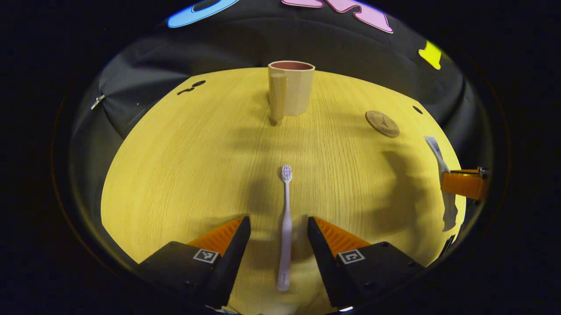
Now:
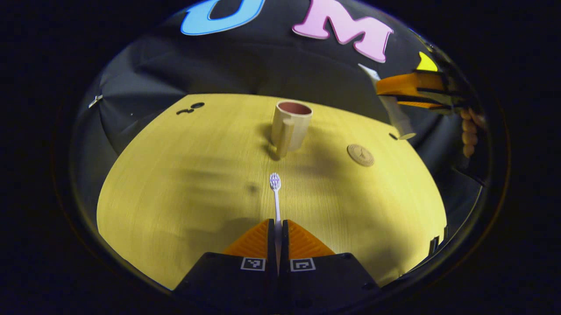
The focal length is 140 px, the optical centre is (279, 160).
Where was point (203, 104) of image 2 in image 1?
[204, 81]
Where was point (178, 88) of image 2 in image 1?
[181, 72]
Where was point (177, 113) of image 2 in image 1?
[178, 93]
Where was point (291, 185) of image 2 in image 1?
[289, 154]
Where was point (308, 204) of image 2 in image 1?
[311, 178]
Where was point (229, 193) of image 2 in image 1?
[212, 165]
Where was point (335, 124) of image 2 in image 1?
[350, 90]
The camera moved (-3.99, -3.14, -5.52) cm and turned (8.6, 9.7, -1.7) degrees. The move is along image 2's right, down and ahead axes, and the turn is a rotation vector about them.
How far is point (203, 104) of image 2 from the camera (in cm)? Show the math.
In image 1: (204, 81)
Lens distortion: too large to triangulate
Estimated depth: about 42.8 cm
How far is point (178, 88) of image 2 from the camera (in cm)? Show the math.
In image 1: (181, 72)
Lens distortion: too large to triangulate
Estimated depth: about 40.9 cm
